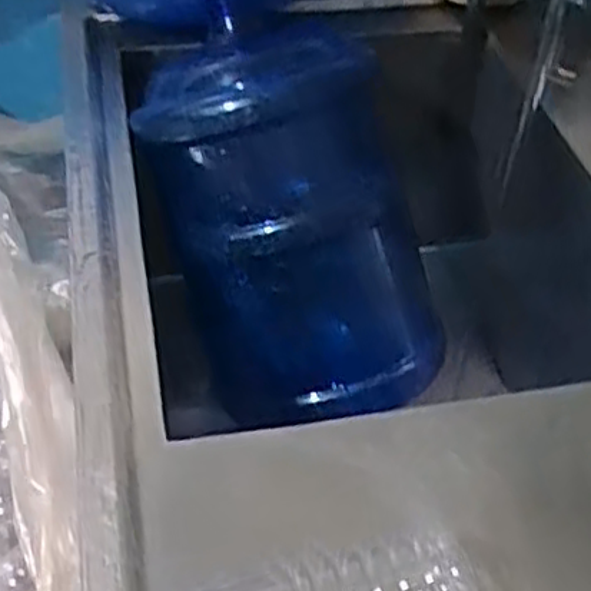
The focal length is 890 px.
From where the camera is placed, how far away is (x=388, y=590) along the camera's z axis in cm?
52.1

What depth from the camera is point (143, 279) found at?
3.217ft

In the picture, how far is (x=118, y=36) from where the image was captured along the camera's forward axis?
1.11 metres

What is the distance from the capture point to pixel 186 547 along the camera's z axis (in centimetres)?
59.1

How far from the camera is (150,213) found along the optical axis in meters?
0.92

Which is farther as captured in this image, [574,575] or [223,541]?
[574,575]

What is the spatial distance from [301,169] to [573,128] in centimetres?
33.8

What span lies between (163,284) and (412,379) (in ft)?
0.92

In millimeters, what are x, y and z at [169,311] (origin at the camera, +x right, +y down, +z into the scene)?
(-133, 16, 951)

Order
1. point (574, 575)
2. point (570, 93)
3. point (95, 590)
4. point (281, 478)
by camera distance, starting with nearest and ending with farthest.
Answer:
point (95, 590) → point (281, 478) → point (574, 575) → point (570, 93)

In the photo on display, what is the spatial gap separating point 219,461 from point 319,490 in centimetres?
7.1

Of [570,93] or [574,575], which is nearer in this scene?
[574,575]

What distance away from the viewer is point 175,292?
94.5 cm

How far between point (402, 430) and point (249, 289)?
0.30m

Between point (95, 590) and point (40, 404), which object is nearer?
point (95, 590)

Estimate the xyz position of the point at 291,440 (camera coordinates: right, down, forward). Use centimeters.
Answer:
(-0.3, 10.1, 62.7)

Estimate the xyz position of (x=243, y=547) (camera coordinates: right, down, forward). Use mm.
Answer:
(-34, 168, 604)

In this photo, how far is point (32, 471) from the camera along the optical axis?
0.59 metres

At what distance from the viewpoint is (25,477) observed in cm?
59.4

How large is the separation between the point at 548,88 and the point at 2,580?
2.484ft

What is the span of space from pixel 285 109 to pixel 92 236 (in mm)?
206

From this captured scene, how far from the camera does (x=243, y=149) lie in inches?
32.46

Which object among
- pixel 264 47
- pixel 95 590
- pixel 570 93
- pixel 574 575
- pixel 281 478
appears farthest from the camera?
pixel 570 93
